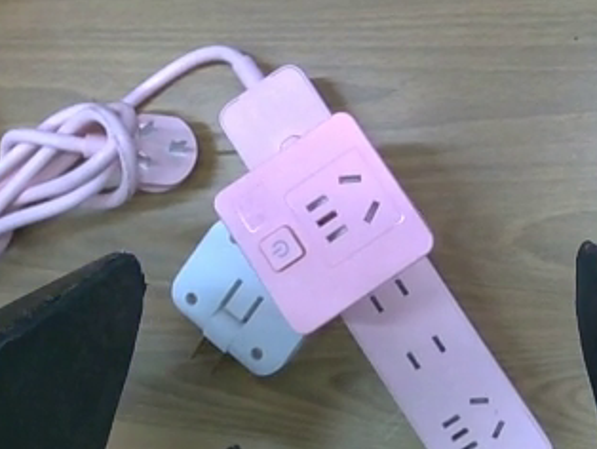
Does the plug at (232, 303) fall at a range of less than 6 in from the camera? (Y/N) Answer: N.
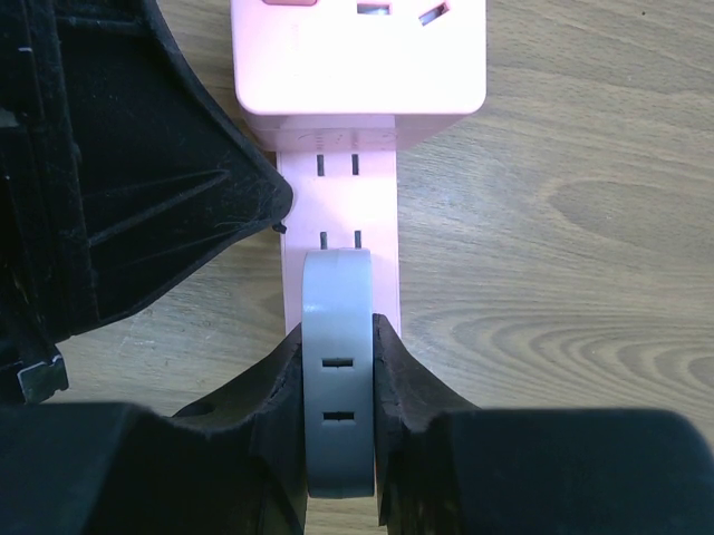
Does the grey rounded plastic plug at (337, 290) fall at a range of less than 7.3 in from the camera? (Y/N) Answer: Y.
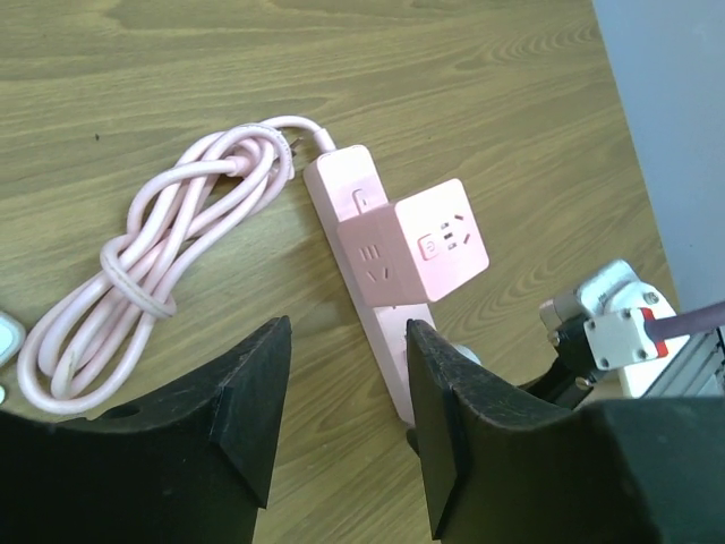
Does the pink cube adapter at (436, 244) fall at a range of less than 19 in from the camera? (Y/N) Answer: Y.
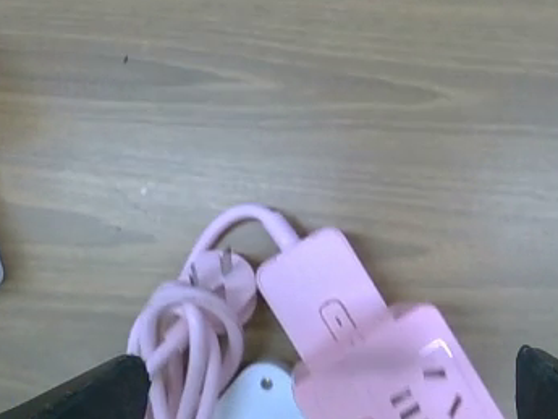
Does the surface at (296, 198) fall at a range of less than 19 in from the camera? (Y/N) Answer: Y.
